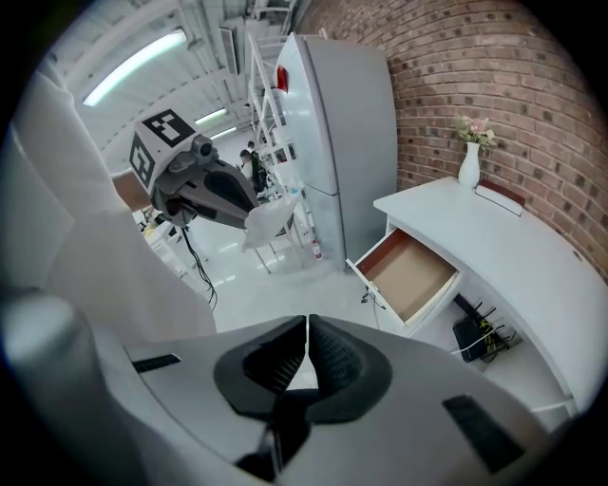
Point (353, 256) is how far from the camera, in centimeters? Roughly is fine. 119 cm
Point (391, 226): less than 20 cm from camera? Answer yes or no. no
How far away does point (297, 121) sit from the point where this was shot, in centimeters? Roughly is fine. 75 cm
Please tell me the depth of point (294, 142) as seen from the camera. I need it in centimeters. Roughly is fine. 96 cm
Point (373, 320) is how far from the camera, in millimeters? 861 mm
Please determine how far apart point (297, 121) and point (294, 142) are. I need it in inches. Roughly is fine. 8 in
